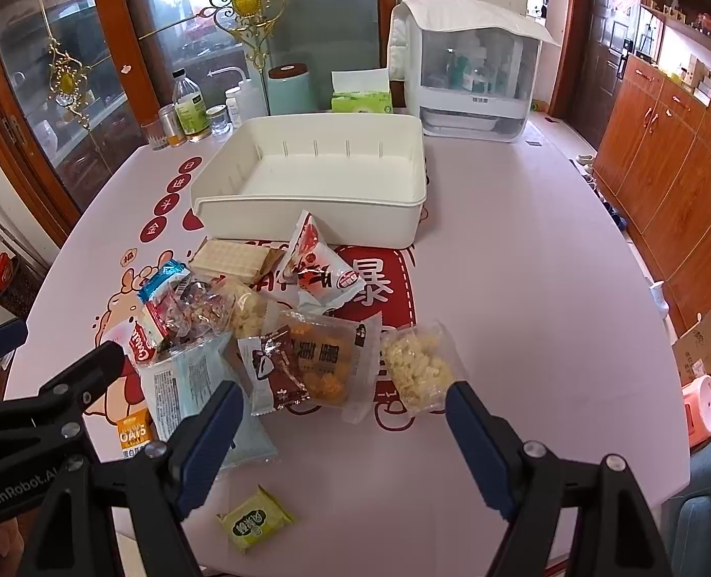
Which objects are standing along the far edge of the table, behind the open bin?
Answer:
Along the far edge are bottles, cups, a teal container with a brown lid, a green and white tissue pack, and a white storage case with a clear front.
From where this photo was taken, how far away is the point seen at (312, 363)?
Answer:
Approximately 269 millimetres.
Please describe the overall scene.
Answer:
Black robotic grippers extend over a table with a pale pinkish covering, on which various packaged foods are gathered near an empty bin. Bottles and other household items stand along the far edge of the table. Glass-fronted cabinet doors are behind it, and wooden cabinets are to the right.
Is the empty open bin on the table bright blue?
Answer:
No, the empty open bin on the table is white or cream.
